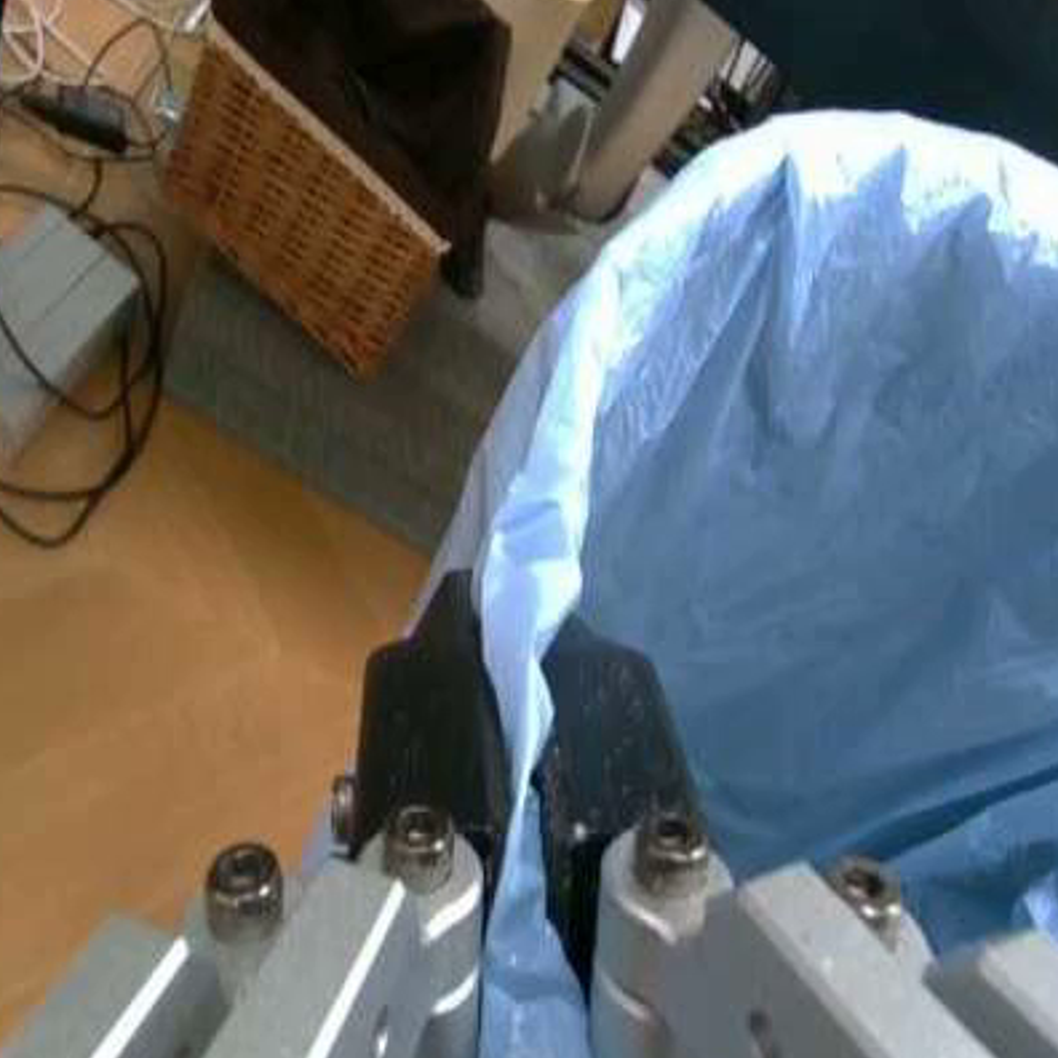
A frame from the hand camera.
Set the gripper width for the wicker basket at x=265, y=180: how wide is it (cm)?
17.4
